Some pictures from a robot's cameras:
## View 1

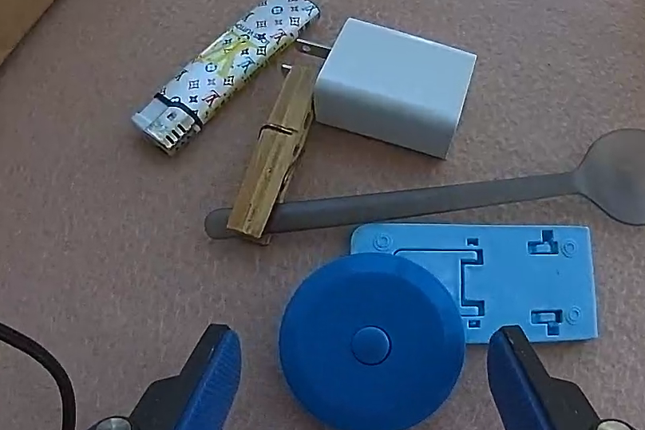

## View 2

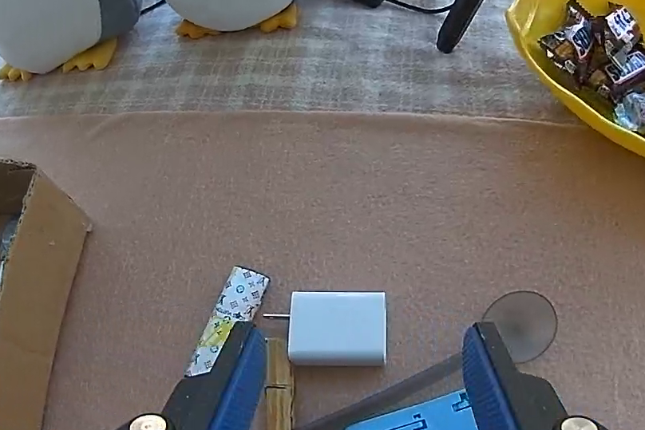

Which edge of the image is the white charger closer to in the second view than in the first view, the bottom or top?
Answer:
bottom
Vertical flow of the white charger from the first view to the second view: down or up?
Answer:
down
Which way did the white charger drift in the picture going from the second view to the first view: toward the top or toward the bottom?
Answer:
toward the top
